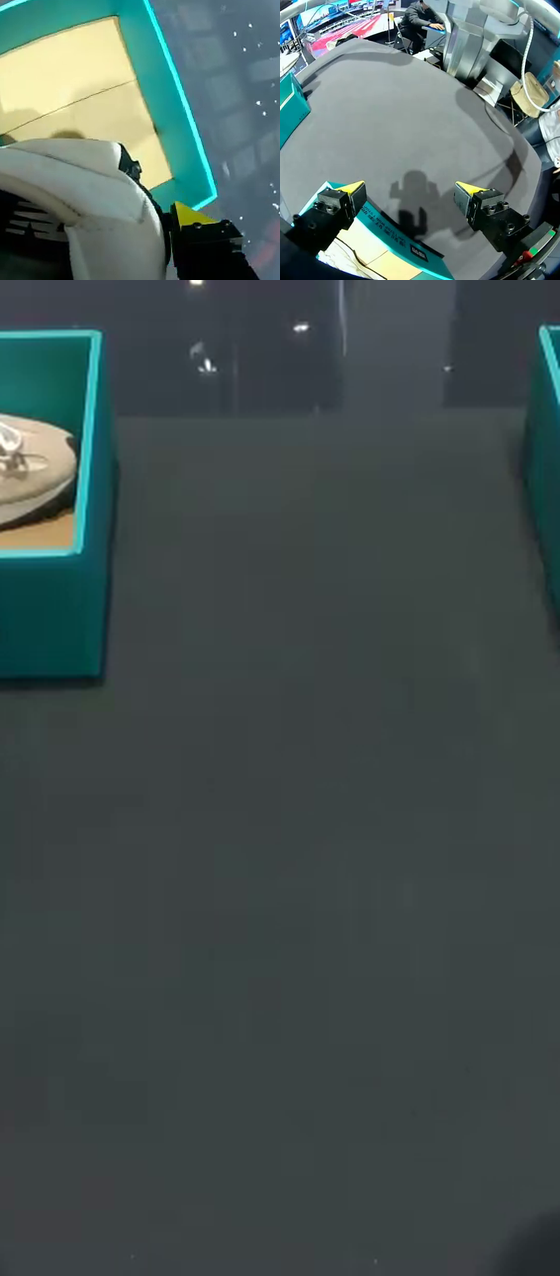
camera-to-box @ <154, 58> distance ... 11.5in
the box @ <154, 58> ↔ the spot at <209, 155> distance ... 10.3in
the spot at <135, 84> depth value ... 15.3in
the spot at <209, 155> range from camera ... 17.9in
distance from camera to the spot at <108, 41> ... 14.4in
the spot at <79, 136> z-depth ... 14.4in
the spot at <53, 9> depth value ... 10.0in
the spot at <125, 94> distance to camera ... 15.1in
